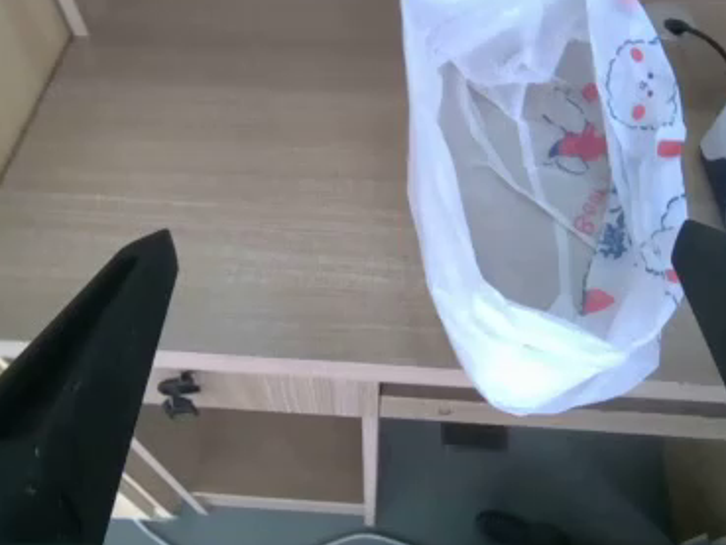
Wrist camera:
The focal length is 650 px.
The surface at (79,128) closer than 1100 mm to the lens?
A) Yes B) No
A

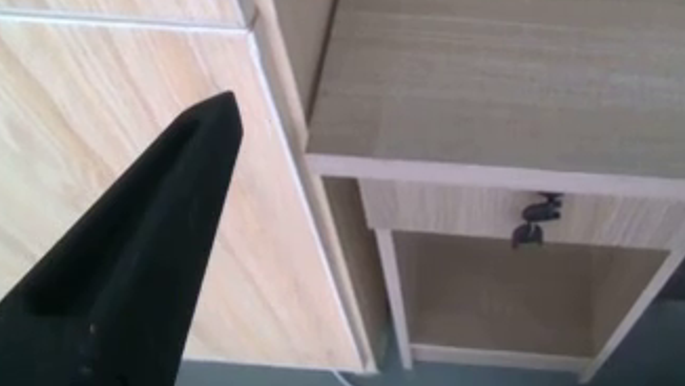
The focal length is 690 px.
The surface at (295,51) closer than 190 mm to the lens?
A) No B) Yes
A

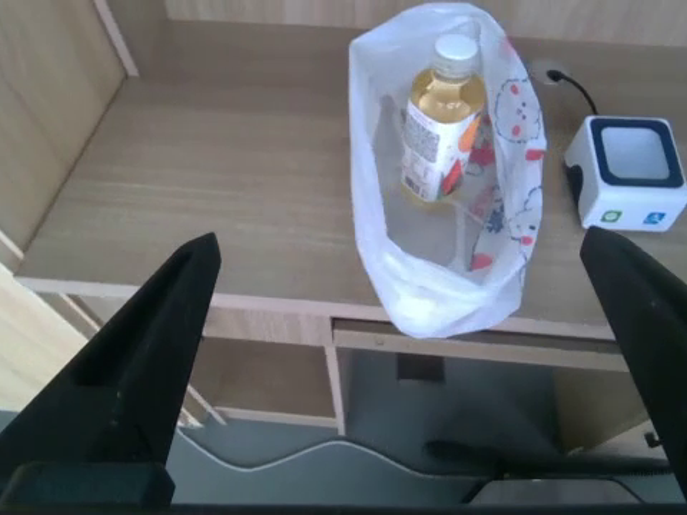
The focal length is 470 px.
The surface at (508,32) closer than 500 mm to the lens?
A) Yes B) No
B

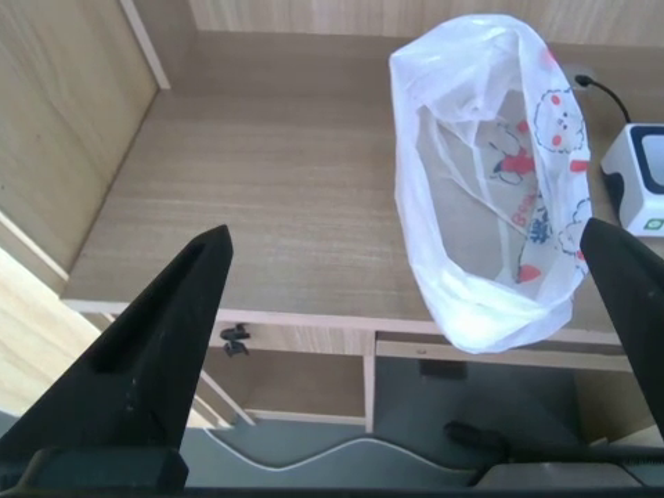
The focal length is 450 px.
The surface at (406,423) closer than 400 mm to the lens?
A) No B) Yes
A

